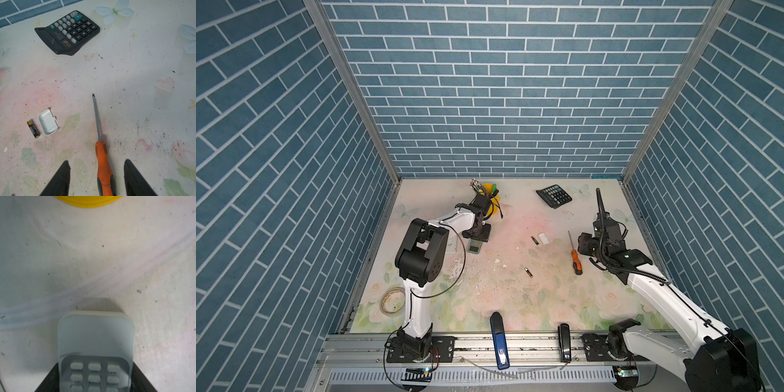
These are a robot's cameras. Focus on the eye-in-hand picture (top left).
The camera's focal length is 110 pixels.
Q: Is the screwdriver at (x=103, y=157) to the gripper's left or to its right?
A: right
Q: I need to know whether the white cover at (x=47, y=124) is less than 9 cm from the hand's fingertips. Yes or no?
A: no
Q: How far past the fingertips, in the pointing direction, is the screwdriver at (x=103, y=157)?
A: 3.0 in
